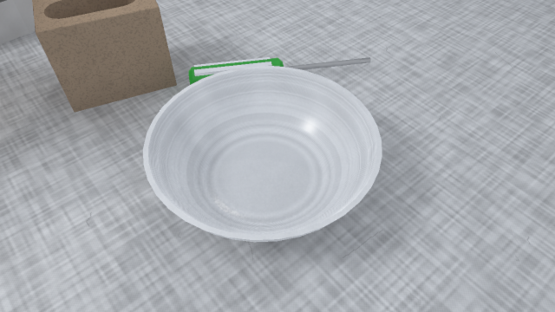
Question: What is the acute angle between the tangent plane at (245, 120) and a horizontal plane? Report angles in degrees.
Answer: 40

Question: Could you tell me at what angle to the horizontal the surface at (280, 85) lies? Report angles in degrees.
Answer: 58

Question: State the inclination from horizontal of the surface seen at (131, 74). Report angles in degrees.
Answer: 90

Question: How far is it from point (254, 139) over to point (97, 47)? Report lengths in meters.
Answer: 0.131

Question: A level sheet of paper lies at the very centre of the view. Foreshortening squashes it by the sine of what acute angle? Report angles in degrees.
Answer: 48

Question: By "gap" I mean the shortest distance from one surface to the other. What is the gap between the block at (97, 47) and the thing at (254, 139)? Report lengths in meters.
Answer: 0.053

